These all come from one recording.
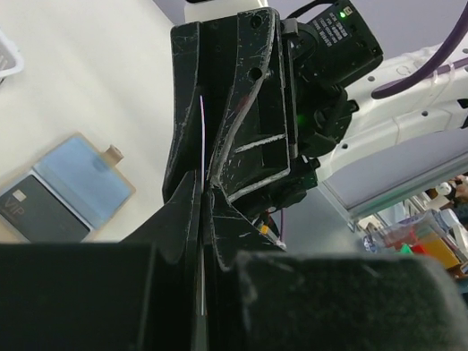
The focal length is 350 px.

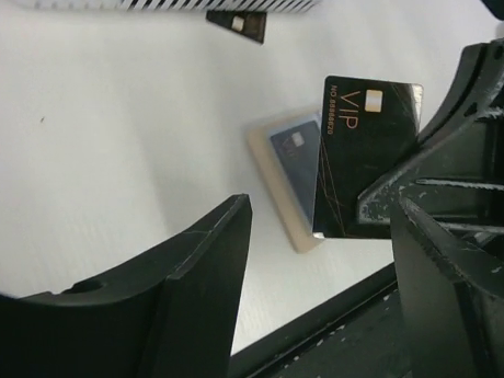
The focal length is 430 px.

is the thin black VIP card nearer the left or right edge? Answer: right
